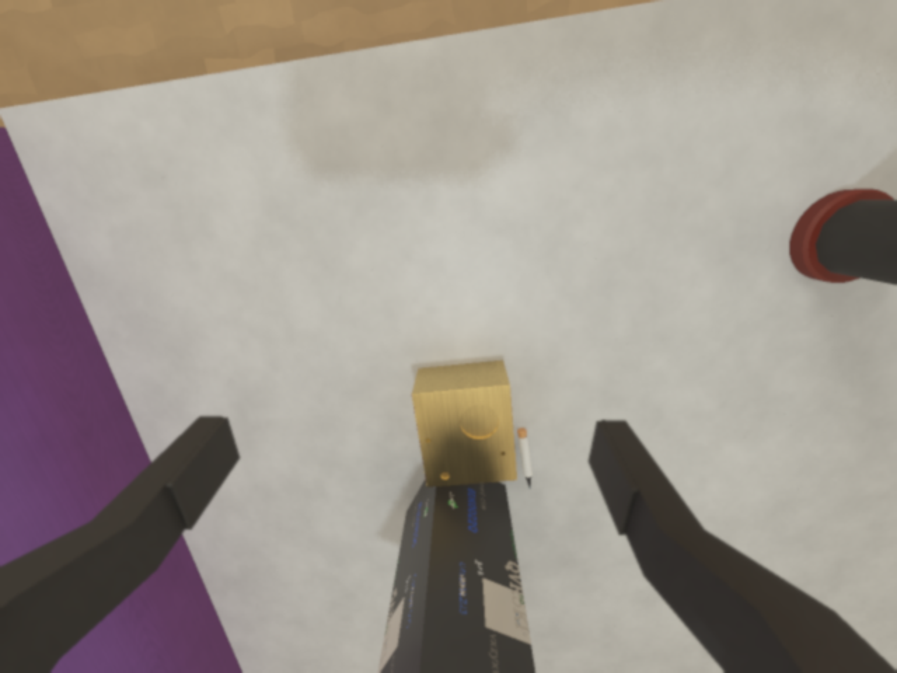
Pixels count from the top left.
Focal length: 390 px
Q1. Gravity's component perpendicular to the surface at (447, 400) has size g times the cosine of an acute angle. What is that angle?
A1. approximately 0 degrees

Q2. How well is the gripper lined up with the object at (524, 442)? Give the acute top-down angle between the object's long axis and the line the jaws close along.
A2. approximately 80 degrees

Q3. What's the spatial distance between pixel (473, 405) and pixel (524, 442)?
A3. approximately 0.117 m

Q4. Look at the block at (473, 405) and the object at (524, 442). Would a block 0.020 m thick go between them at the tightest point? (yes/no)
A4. no

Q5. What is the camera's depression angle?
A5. approximately 71 degrees

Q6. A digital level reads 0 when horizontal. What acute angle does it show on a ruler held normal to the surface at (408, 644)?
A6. approximately 0 degrees

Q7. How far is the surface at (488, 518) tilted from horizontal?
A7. approximately 90 degrees

